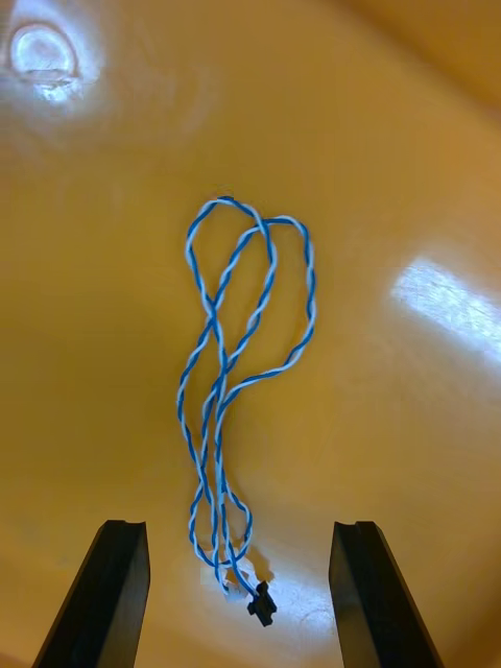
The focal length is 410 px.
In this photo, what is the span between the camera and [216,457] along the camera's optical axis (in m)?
0.143

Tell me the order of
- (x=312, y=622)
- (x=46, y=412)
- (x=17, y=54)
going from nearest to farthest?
(x=17, y=54) < (x=46, y=412) < (x=312, y=622)

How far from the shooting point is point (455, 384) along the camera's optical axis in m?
0.139

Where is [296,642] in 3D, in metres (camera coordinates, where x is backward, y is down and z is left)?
(-0.170, 0.129, -0.023)

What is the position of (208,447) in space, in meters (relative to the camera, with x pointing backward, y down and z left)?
(-0.145, 0.040, 0.012)

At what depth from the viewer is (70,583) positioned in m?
0.162

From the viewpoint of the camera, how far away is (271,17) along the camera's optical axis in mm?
112

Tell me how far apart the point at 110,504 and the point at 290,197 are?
0.412 ft

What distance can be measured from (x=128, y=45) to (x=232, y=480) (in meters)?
0.141

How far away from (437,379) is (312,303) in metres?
0.051

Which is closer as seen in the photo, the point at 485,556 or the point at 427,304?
the point at 427,304

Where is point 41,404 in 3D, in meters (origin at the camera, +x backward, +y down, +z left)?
(-0.142, 0.025, 0.069)

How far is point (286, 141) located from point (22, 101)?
0.077 metres

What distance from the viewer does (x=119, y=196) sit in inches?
4.91

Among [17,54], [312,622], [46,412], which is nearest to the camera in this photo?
[17,54]

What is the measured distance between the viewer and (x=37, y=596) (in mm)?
164

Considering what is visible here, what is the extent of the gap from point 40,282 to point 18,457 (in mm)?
65

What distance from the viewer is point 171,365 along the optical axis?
5.44 inches

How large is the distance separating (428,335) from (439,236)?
3.2cm

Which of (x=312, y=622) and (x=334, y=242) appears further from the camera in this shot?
(x=312, y=622)

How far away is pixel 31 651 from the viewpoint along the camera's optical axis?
172 millimetres

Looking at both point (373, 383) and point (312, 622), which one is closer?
point (373, 383)

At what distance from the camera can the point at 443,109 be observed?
11.8 centimetres
